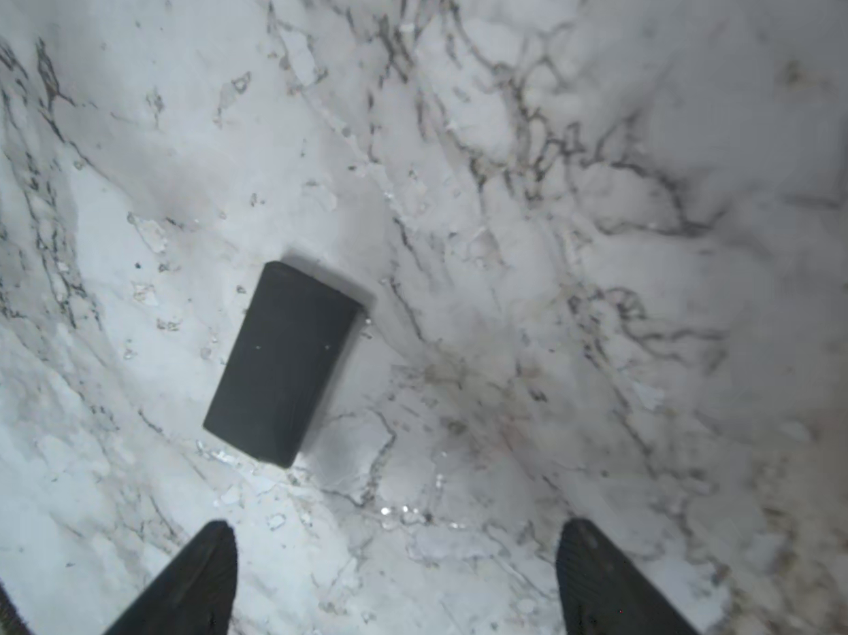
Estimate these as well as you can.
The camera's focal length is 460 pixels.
Horizontal and vertical move so the jaws point at the eraser?
=> 0.026 m left, 0.023 m up
